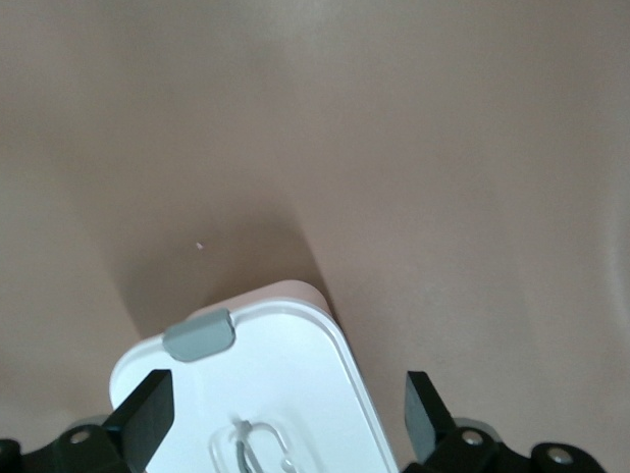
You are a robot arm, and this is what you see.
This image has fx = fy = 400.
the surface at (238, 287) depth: 49.9 cm
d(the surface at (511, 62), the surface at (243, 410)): 45.7 cm
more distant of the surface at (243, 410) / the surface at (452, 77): The surface at (452, 77)
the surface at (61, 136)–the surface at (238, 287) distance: 27.7 cm
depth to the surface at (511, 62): 43.3 cm
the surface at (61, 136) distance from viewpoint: 46.6 cm
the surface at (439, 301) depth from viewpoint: 49.4 cm
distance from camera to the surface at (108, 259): 49.7 cm
